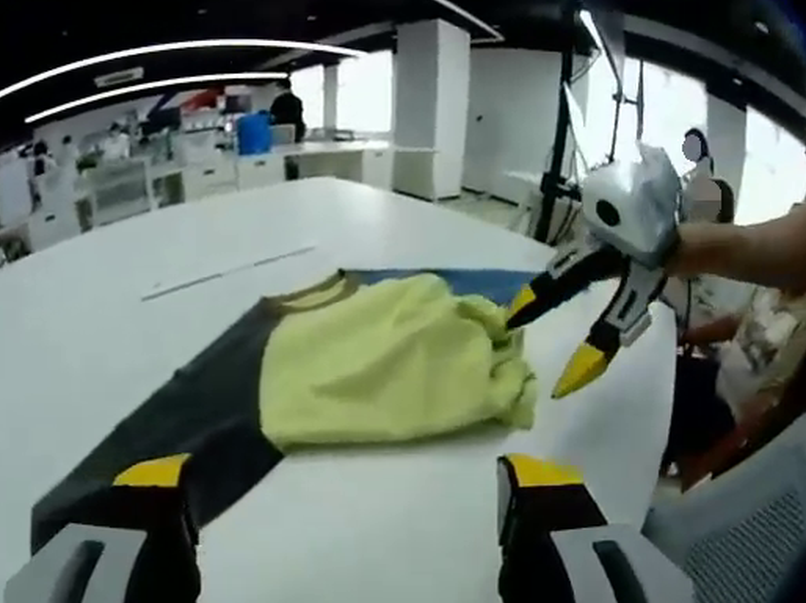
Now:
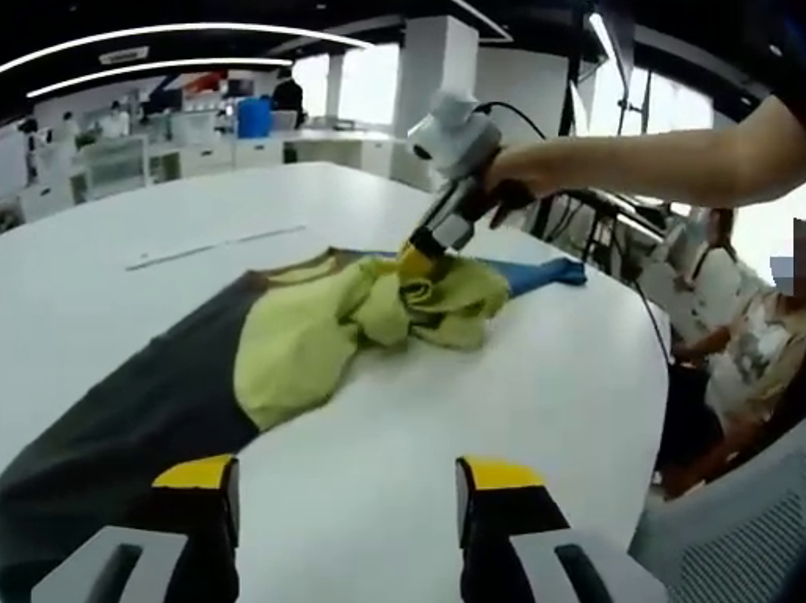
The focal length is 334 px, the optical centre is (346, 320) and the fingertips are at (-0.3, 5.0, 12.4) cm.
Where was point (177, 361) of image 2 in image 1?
[202, 393]
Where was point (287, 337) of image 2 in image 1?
[308, 364]
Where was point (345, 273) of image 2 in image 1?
[360, 294]
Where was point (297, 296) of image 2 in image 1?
[314, 322]
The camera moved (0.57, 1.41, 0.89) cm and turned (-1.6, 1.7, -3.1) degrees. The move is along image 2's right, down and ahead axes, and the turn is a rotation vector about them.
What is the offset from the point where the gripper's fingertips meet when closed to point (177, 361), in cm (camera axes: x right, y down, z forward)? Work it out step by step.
Match in image 1: (202, 393)
Lens distortion: too large to triangulate
Depth by eye: about 25.5 cm
Right of the camera: about -14.2 cm
Down from the camera: about 3.4 cm
Offset = (right, down, depth) - fingertips = (-14.2, 3.4, 25.5) - (-0.3, 5.0, 12.4) = (-13.9, -1.6, 13.1) cm
Between the fingers? no
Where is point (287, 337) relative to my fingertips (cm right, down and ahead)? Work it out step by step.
Match in image 1: (308, 364)
Lens distortion: small
Corrected for the turn = (308, 364) rotated by (1.6, -1.7, 3.1) degrees = (296, 352)
Shift in y = 352 - 337 = 15 px
Pixels from centre = 352 - 320 = 32 px
Depth = (focal length * move down - pixels from centre * move ahead) / shift = (334 * 1.41 - 32 * 0.89) / 15 = (470.94 - 28.48) / 15 = 442.46 / 15 = 29.5 cm
Right of the camera = (x - centre x) * depth / focal length = (287 - 346) * 29.5 / 334 = -5.2 cm
Down from the camera = (y - centre y) * depth / focal length = (337 - 320) * 29.5 / 334 = 1.5 cm
Offset = (right, down, depth) - fingertips = (-5.2, 1.5, 29.5) - (-0.3, 5.0, 12.4) = (-4.9, -3.5, 17.1) cm
Between the fingers? no
